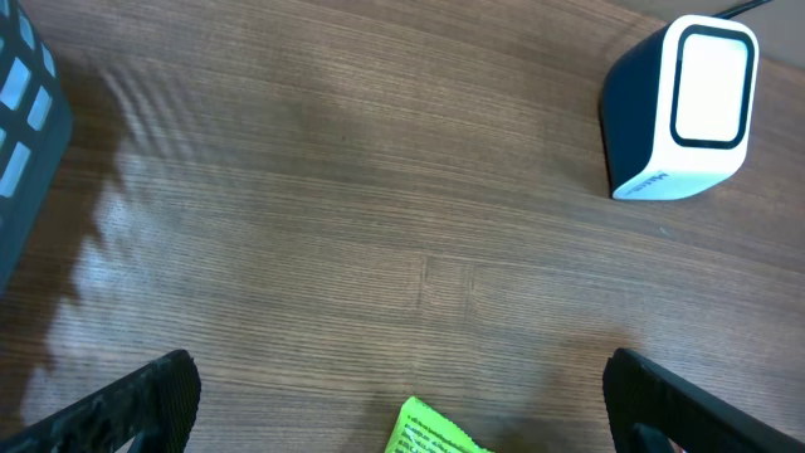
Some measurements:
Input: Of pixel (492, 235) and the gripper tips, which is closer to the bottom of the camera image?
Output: the gripper tips
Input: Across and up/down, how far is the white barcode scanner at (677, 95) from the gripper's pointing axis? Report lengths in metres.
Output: 0.196 m right, then 0.030 m up
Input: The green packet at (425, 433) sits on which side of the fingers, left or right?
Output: right
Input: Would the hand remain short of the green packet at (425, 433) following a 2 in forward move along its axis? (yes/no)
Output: yes
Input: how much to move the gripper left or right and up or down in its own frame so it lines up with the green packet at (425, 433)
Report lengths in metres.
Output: 0.014 m right, then 0.149 m down
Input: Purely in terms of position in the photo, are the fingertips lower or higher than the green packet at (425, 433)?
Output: higher
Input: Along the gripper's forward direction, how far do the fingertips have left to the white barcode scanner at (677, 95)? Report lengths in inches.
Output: 9.1 in
